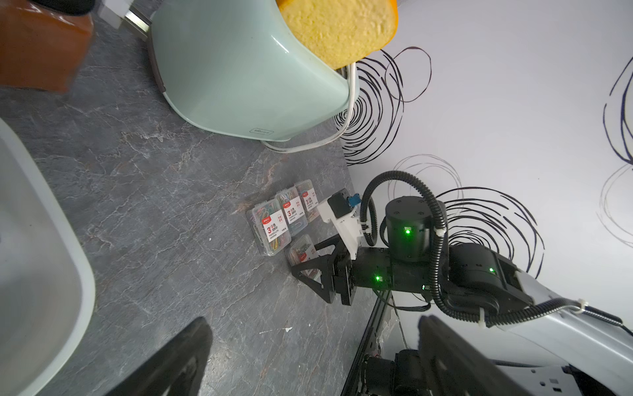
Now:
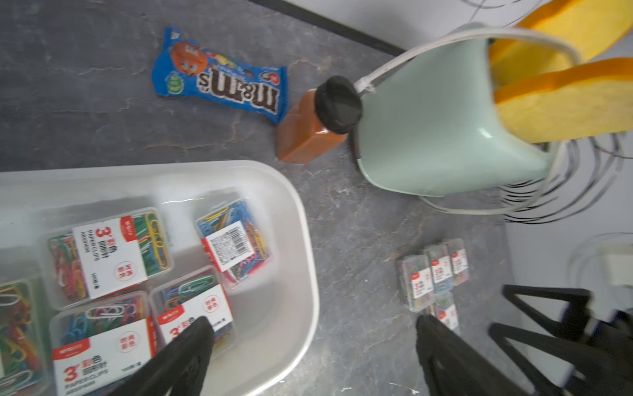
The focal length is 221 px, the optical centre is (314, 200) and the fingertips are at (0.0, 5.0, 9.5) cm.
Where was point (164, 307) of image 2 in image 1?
out of view
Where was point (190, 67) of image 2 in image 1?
out of view
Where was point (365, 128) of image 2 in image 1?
[161, 49]
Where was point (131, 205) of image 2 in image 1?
out of view
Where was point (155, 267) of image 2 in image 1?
out of view
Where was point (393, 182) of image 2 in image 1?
[220, 125]
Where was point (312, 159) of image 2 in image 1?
[68, 85]
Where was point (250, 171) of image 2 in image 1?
out of view
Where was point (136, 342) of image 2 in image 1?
out of view
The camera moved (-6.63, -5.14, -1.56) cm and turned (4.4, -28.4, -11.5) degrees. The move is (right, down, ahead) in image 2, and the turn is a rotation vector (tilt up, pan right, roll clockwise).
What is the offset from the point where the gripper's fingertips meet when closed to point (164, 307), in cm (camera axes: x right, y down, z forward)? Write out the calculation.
Same point in image 1: out of view, so can't triangulate
Depth ≈ 16.9 cm
Right of the camera ≈ -11.5 cm
Down from the camera ≈ 7.7 cm
From the fingertips = (right, down, depth) - fingertips = (-11.5, 7.7, 16.9) - (0.0, 5.0, 9.5) = (-11.5, 2.7, 7.4) cm
Between the fingers? no
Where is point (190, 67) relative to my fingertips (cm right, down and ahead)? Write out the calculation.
Same point in image 1: out of view, so can't triangulate
Depth ≈ 20.8 cm
Right of the camera ≈ -11.6 cm
Down from the camera ≈ -11.7 cm
From the fingertips = (right, down, depth) - fingertips = (-11.6, -11.7, 20.8) - (0.0, 5.0, 9.5) = (-11.6, -16.7, 11.3) cm
Between the fingers? no
